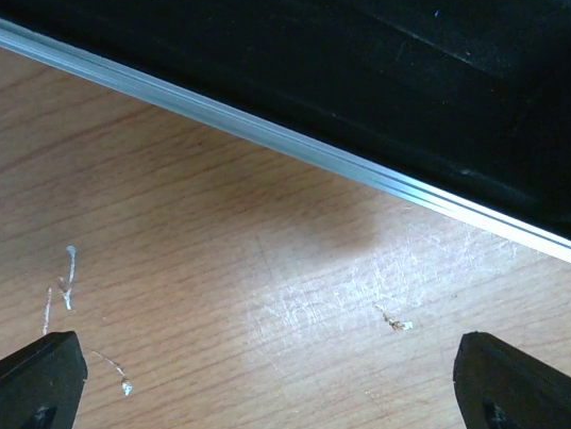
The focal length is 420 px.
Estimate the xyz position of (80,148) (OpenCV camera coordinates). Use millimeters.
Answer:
(-54, -17, 107)

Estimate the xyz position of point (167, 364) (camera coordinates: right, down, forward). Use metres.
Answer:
(-0.037, 0.047, 0.130)

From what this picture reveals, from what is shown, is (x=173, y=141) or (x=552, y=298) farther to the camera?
(x=552, y=298)

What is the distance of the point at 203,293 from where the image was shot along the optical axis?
12.4cm

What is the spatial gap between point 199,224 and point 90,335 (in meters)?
0.05

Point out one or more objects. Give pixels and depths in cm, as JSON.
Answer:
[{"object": "silver case", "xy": [281, 148], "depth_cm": 8.3}]

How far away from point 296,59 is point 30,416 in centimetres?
9.6

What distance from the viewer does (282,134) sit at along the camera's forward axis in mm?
81

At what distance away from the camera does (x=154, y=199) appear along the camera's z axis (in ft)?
0.37

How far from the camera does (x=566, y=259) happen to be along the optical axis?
0.320 ft

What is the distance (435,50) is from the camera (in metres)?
0.11

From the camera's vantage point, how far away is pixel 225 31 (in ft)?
0.32

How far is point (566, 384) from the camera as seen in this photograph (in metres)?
0.07

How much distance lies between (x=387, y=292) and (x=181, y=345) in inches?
2.61

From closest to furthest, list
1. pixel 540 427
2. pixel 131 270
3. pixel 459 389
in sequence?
pixel 540 427 < pixel 459 389 < pixel 131 270

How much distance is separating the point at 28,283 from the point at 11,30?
2.98 inches

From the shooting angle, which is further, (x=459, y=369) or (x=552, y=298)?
(x=552, y=298)

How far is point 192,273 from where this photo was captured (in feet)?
0.40
